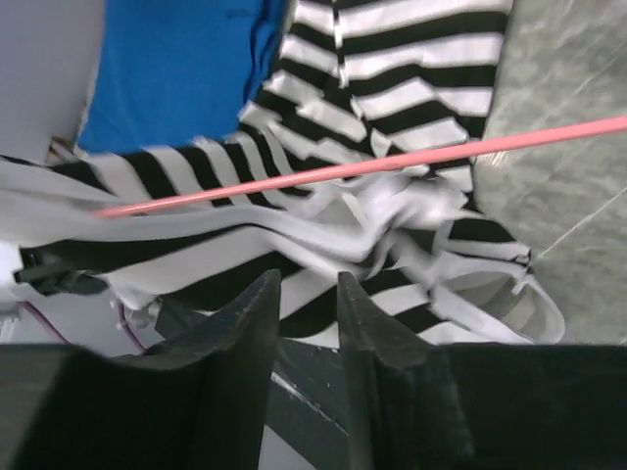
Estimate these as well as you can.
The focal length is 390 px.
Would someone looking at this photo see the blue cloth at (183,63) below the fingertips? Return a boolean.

False

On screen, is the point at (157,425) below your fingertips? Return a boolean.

True

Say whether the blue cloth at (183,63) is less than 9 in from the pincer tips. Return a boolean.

False

